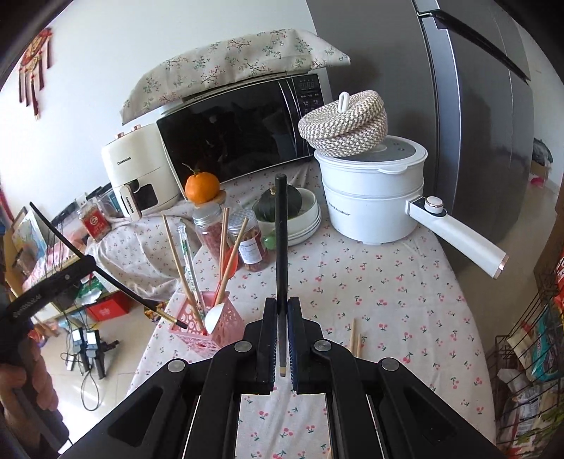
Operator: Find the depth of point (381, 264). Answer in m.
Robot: Around 0.386 m.
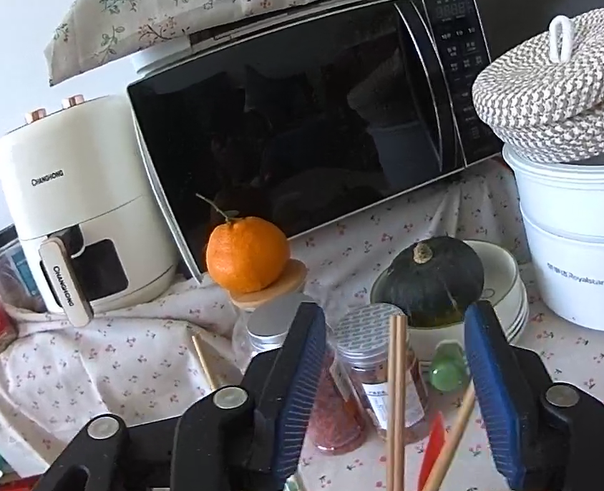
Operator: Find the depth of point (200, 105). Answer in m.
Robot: Around 0.470 m.
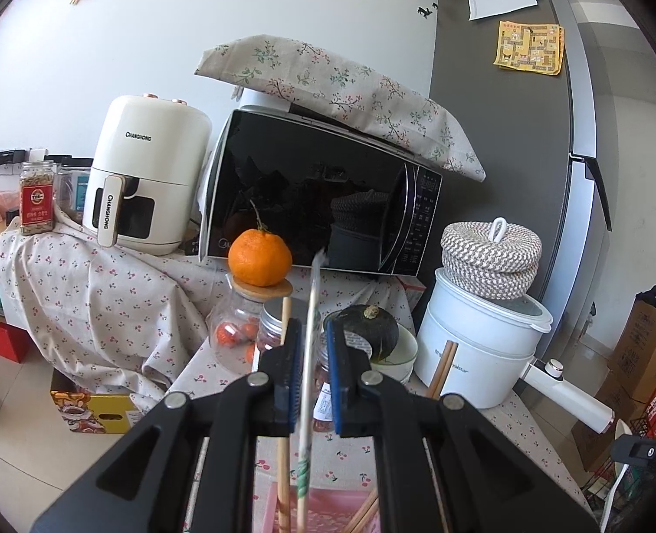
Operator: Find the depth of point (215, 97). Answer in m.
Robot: Around 0.578 m.
